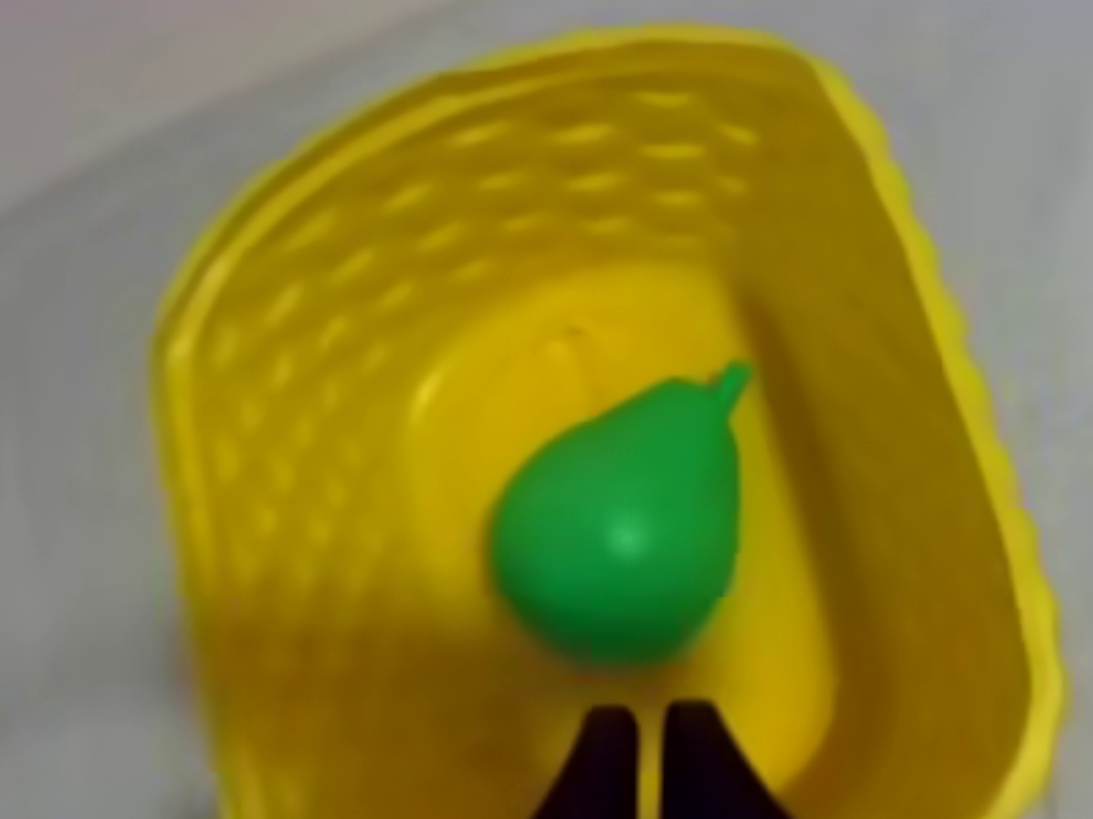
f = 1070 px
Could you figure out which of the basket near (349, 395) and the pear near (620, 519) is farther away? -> I'd go with the basket.
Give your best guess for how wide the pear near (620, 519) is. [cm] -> 6.9 centimetres wide.
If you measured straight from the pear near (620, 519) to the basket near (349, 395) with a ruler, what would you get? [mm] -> They're about 108 millimetres apart.
